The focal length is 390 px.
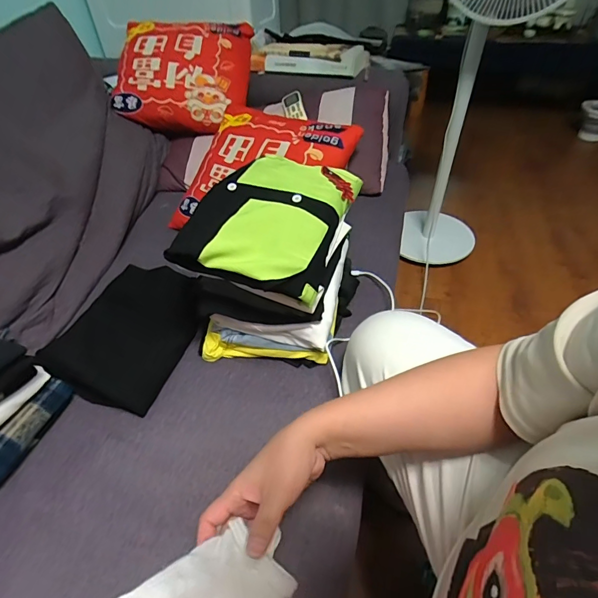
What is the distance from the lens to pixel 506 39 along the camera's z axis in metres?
1.607

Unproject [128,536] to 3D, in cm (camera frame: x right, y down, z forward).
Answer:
(-22.3, 31.1, 51.5)

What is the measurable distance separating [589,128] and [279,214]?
7.314 ft

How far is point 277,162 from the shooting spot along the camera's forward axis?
700 millimetres

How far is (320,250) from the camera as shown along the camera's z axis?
56.3 centimetres

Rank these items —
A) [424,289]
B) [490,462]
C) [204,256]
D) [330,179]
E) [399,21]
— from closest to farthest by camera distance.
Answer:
[490,462] → [204,256] → [330,179] → [424,289] → [399,21]

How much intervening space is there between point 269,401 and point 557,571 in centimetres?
44.5

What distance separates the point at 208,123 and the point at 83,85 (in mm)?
298

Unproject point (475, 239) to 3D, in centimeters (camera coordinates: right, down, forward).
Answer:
(67.0, -22.5, 149.6)

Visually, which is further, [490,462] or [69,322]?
[69,322]

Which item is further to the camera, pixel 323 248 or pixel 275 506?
pixel 323 248

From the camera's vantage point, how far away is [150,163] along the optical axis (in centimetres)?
101.6

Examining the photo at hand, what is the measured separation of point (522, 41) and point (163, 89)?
1.660 meters

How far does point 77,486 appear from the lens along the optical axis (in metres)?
0.552

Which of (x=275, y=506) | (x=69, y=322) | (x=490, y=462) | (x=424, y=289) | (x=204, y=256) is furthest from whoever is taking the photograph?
(x=424, y=289)

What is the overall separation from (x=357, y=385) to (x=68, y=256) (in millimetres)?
615

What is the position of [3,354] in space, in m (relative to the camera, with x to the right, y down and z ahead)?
(-0.380, 0.071, 0.507)

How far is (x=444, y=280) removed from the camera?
1396 millimetres

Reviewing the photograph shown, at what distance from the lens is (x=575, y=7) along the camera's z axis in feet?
6.273

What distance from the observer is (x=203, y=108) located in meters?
0.979

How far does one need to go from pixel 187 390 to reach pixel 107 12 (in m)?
1.278

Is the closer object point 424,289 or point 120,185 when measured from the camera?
point 120,185

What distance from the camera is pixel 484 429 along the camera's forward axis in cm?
38.8
